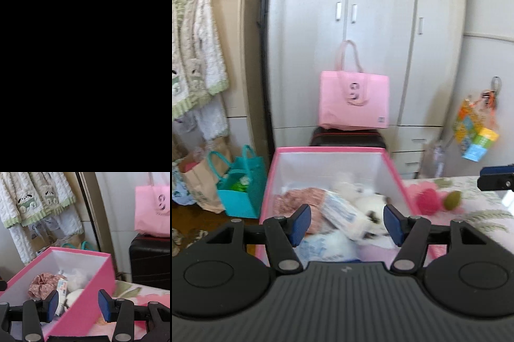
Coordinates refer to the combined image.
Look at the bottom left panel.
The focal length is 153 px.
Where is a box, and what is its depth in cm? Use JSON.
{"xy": [85, 308], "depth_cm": 28.1}
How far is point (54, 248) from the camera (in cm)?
45.2
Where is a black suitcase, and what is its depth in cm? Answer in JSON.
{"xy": [159, 261], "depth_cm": 71.7}
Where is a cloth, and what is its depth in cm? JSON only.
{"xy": [42, 284], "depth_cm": 41.6}
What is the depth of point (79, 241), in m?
1.28
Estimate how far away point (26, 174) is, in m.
0.86
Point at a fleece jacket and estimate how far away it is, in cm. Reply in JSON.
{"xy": [30, 181], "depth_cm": 88.3}
